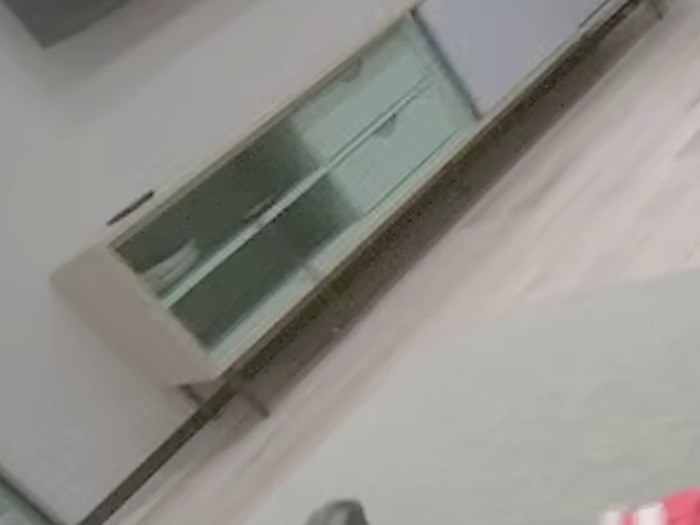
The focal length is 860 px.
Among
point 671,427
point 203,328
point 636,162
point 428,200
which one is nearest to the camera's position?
point 671,427

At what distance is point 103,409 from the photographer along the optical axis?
2165mm

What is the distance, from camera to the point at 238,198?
2172 millimetres

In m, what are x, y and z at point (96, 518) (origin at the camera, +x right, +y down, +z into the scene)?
(-0.612, 0.619, 2.136)

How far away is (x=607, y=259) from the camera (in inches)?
58.49

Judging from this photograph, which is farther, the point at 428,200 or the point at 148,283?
the point at 428,200

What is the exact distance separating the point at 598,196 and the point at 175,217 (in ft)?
3.12

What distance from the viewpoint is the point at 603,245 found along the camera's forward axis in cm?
155.4

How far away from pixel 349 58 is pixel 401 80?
0.15m

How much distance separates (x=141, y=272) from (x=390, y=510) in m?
1.75

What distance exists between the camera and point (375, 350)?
1.90 m

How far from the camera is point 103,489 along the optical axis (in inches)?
84.73

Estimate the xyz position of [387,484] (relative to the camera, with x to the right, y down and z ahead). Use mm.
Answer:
(16, 104, 400)

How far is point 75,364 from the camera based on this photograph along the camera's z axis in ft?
7.05

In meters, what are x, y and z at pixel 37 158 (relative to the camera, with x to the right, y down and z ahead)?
(-0.682, -0.213, 2.174)

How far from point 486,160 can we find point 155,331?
122.8 cm

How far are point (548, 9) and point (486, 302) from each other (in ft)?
4.07

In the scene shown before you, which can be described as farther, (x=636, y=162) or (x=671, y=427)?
(x=636, y=162)

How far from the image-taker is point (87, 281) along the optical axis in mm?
2043

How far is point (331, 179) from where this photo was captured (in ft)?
7.30

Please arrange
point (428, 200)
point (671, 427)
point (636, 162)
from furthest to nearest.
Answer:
point (428, 200), point (636, 162), point (671, 427)

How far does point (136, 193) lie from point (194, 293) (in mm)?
313
